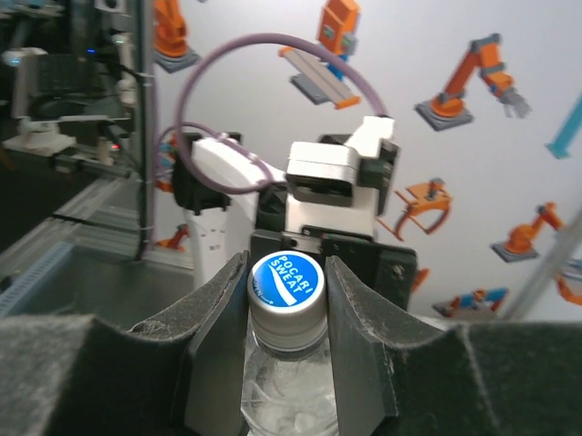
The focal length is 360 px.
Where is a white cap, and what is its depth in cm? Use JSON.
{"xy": [287, 303], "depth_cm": 12.0}
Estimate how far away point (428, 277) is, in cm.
96.3
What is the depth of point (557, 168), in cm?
77.8
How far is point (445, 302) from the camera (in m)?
1.006
